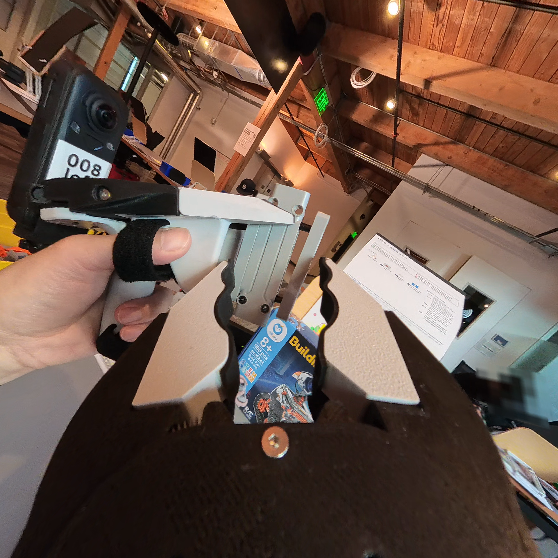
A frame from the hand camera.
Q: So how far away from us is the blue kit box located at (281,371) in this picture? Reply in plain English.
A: It's about 0.46 meters away.
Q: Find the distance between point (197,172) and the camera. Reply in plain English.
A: Its depth is about 2.52 meters.
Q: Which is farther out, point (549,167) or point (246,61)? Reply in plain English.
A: Farther: point (246,61)
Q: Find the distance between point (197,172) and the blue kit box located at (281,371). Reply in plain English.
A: Best guess: 2.60 meters.
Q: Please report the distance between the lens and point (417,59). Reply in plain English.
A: Roughly 2.59 meters.
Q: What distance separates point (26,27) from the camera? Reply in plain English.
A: Depth: 4.32 meters.
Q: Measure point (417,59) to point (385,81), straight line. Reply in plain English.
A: Estimated: 0.82 meters.
